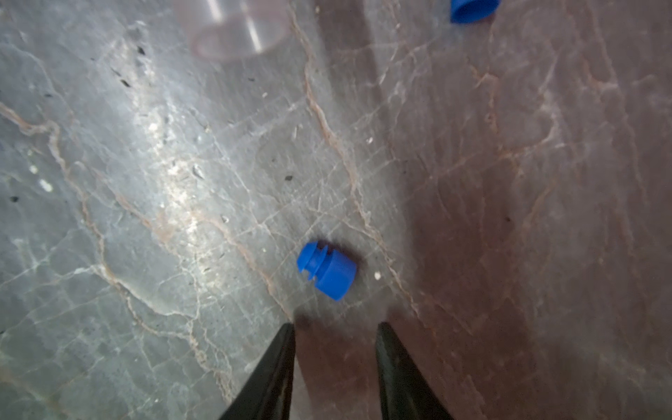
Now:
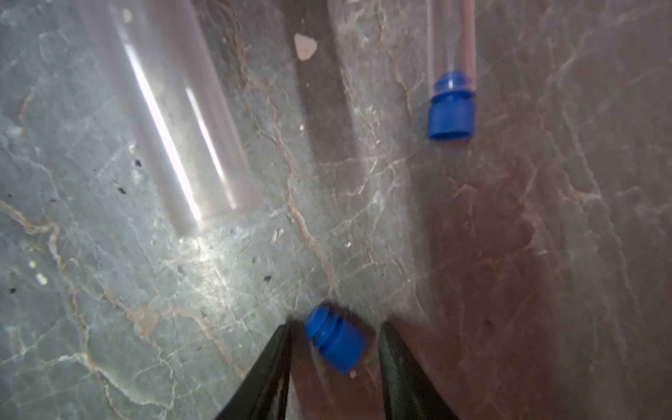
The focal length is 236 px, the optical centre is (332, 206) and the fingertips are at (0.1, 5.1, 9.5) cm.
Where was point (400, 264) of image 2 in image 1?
[422, 160]
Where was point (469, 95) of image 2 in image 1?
out of view
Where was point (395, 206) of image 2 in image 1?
[417, 98]
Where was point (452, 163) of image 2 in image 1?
[474, 50]
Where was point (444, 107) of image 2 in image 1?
out of view
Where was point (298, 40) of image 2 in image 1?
out of view
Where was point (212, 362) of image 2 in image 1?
[237, 268]
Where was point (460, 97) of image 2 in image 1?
out of view
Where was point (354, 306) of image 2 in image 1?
[377, 206]
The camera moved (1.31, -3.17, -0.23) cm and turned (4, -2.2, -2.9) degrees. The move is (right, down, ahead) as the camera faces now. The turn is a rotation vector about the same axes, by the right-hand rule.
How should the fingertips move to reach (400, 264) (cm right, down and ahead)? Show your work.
Same point in image 1: (422, 160)
Lens distortion: small, but non-square pixels can throw off triangulation
Estimated depth ≈ 10.0 cm
Right of the camera ≈ 2.9 cm
Down from the camera ≈ 2.3 cm
Offset = (right, down, depth) - fingertips = (2.9, 2.3, 10.0) - (0.1, 5.1, 9.5) = (2.8, -2.8, 0.5) cm
Between the fingers? no
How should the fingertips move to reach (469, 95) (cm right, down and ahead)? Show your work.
Same point in image 1: out of view, so can't triangulate
Estimated depth ≈ 8.4 cm
Right of the camera ≈ 4.9 cm
Down from the camera ≈ -3.7 cm
Offset = (right, down, depth) - fingertips = (4.9, -3.7, 8.4) - (0.1, 5.1, 9.5) = (4.8, -8.8, -1.1) cm
Between the fingers? no
